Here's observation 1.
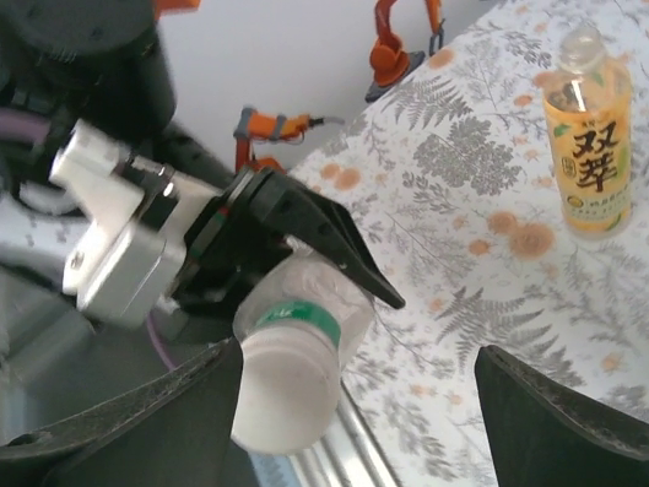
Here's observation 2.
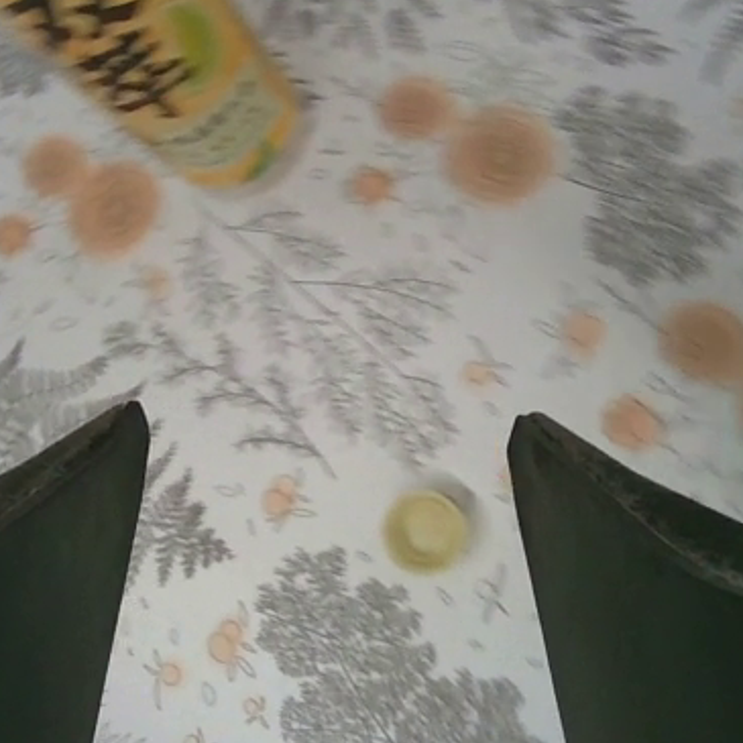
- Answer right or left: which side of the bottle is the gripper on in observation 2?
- Right.
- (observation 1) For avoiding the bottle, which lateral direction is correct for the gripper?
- Left.
